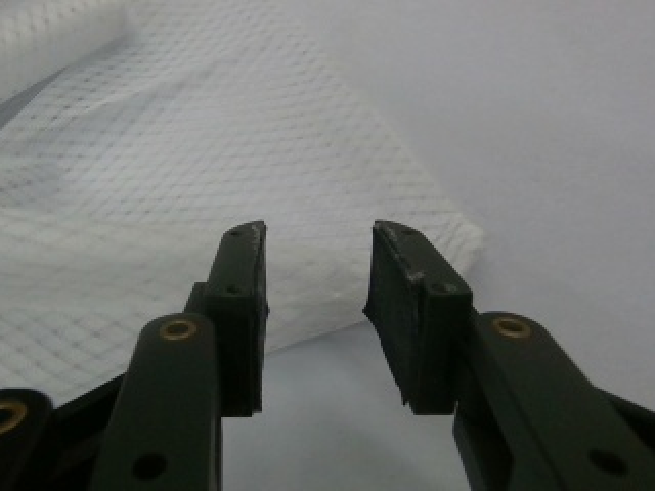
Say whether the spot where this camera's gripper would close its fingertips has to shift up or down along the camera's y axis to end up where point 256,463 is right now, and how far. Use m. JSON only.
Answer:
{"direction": "down", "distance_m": 0.058}

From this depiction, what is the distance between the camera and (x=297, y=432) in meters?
0.133

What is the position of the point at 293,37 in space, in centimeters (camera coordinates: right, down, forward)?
(-1.6, -9.9, 21.1)

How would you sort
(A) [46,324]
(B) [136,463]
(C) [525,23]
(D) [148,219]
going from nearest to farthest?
(B) [136,463] → (A) [46,324] → (D) [148,219] → (C) [525,23]

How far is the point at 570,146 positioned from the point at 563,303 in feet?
0.209

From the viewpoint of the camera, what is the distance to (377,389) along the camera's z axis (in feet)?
0.450

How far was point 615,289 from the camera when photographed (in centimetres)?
14.8

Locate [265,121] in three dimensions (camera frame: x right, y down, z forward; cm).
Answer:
(-2.7, -5.3, 18.8)

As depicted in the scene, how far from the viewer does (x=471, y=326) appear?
2.93 inches

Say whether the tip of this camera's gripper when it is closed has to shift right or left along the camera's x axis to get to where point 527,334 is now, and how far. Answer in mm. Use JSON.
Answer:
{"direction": "right", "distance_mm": 31}

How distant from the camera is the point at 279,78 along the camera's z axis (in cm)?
19.9

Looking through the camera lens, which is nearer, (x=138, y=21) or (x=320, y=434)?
(x=320, y=434)

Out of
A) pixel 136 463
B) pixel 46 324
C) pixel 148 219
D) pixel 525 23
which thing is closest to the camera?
pixel 136 463

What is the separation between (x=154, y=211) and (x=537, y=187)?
142 mm

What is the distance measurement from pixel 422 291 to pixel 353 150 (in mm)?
110

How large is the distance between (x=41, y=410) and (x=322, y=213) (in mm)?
120

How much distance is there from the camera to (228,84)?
198 millimetres

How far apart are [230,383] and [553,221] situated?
0.427ft

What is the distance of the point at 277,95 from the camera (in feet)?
0.639

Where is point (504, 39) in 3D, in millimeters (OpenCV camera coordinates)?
(77, -90, 200)

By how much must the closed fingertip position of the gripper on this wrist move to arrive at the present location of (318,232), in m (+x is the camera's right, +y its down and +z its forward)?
(-0.004, -0.011, 0.049)

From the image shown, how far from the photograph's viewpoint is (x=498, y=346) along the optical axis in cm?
6.8

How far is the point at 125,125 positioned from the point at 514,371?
0.587ft

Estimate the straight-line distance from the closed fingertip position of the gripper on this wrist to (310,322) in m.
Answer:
0.029

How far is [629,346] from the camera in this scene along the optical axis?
0.139 metres

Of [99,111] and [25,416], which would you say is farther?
[99,111]
